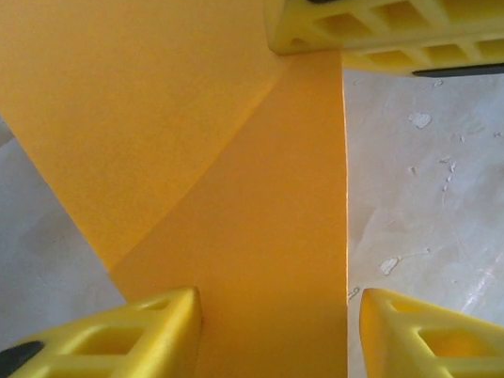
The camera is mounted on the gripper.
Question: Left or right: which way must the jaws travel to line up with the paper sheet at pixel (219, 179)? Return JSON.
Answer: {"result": "left"}

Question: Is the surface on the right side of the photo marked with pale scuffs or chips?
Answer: Yes, there are several pale marks on that surface.

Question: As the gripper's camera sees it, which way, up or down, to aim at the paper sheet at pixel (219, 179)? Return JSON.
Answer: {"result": "up"}

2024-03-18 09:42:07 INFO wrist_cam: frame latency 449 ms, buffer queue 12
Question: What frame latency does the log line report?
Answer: The log line reports a frame latency of 449 ms.

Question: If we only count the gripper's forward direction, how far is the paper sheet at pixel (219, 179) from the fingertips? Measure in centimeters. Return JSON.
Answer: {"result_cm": 1.6}

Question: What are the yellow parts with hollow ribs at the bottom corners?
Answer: The gripper's fingers

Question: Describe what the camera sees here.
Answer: A flat orange sheet, apparently folded over on itself, lies on a worn grey surface. Yellow gripper fingers with hollow, ribbed sides reach in at the bottom corners, and a similar yellow ribbed part is at the top right.

